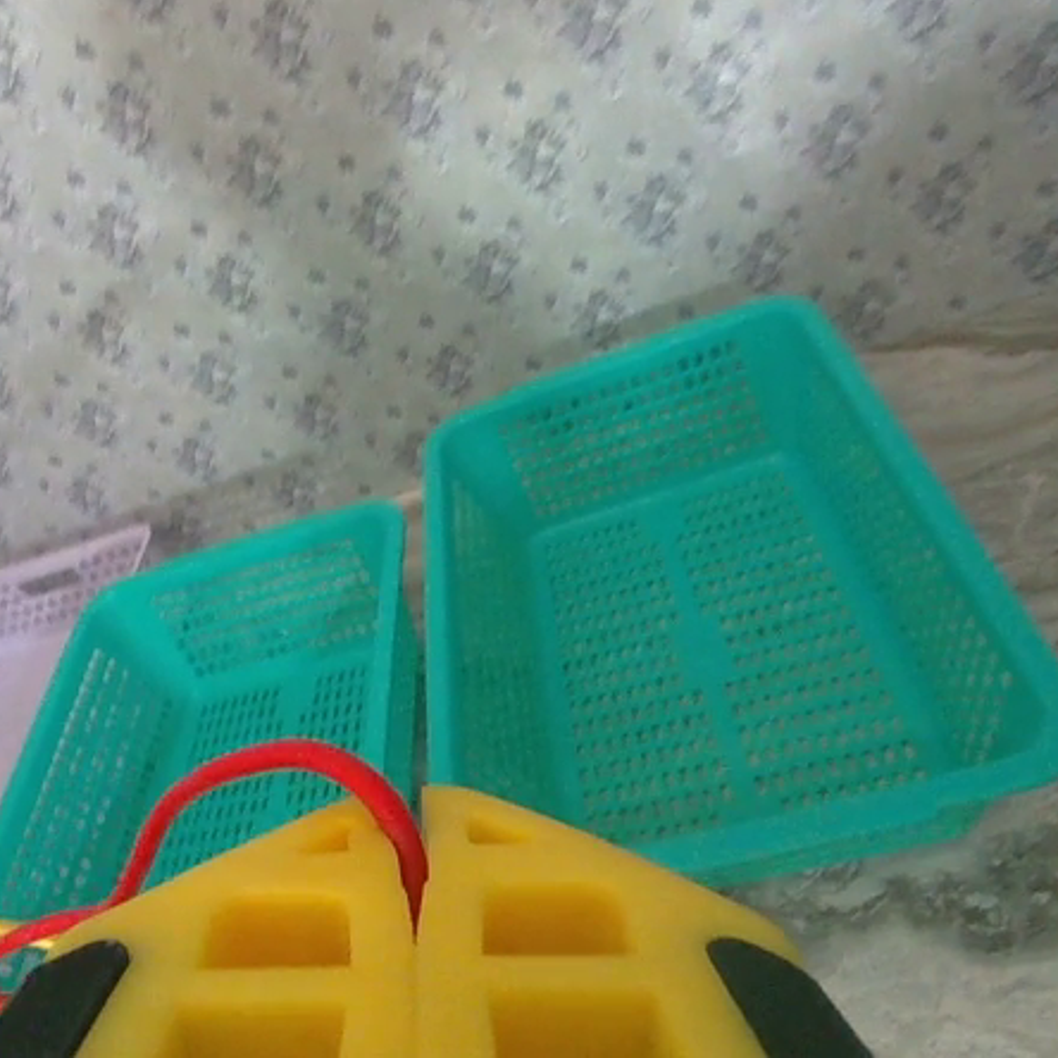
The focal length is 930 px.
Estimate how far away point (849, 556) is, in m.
0.542
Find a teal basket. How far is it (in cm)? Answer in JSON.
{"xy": [727, 642], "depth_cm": 54.2}
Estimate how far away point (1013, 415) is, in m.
0.571
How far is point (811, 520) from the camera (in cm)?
57.6
